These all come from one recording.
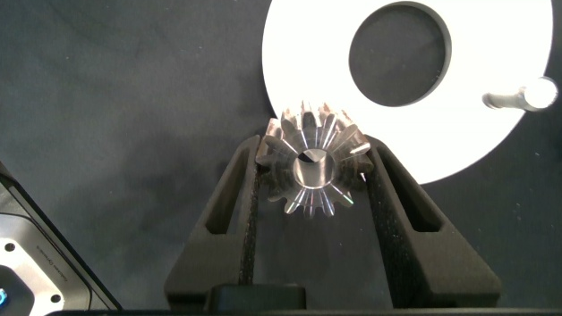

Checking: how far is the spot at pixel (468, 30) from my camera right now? 5.3 inches
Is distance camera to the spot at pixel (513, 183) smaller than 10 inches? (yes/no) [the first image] yes
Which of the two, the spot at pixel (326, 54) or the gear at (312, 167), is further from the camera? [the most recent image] the spot at pixel (326, 54)
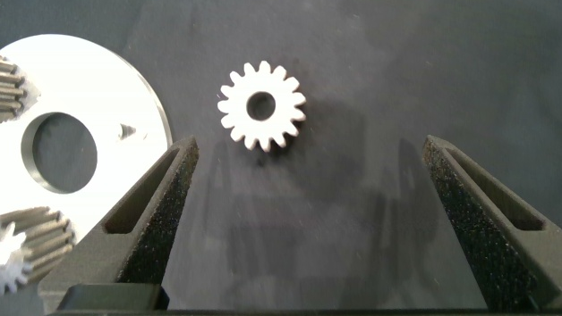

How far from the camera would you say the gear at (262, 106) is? 6.2 inches
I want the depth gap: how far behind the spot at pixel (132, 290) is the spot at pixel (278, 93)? 3.0 inches
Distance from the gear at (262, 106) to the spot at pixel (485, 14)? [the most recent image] 4.9 inches
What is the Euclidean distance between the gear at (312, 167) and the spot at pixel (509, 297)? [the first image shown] 6.6 inches
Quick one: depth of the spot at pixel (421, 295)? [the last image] 6.6 inches
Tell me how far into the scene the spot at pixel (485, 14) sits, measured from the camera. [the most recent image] 5.8 inches
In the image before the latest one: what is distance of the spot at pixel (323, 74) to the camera 5.8 inches
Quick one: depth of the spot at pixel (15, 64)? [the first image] 6.9 inches
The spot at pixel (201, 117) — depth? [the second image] 6.7 inches
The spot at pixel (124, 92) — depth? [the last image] 6.5 inches
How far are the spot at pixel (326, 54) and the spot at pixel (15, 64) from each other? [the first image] 7.2 inches
